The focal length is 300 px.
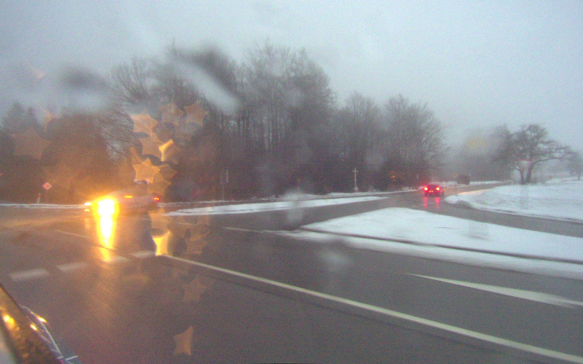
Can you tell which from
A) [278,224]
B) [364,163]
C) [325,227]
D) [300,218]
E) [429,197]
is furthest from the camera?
[364,163]

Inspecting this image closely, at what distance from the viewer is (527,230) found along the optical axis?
8.69 metres

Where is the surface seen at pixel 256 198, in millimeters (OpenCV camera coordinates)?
(-3723, 2102, 36811)

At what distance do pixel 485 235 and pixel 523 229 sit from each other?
90.5 inches

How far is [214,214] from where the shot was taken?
16.5 m

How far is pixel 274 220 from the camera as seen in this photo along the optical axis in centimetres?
1326

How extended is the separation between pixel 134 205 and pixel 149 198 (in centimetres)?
116

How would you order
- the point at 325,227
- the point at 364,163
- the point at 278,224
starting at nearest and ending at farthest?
the point at 325,227 → the point at 278,224 → the point at 364,163

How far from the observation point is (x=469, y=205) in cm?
2012

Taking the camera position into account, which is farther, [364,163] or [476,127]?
[364,163]

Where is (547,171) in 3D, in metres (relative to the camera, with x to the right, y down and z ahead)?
(14.25, -0.50, 16.54)

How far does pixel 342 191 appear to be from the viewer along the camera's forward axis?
166ft

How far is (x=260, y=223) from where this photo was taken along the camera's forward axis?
12155 mm

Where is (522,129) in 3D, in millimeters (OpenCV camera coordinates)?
(13362, -2839, 17187)

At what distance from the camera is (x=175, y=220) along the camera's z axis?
45.5 ft

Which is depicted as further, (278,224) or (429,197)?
(429,197)

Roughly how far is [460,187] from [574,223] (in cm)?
2264

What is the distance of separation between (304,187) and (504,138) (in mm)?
29715

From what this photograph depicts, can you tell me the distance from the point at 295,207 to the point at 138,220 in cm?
950

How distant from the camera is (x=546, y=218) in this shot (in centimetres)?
1418

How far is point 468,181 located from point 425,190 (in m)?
4.47

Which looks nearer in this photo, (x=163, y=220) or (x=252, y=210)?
(x=163, y=220)

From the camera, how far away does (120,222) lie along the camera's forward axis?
13.2m
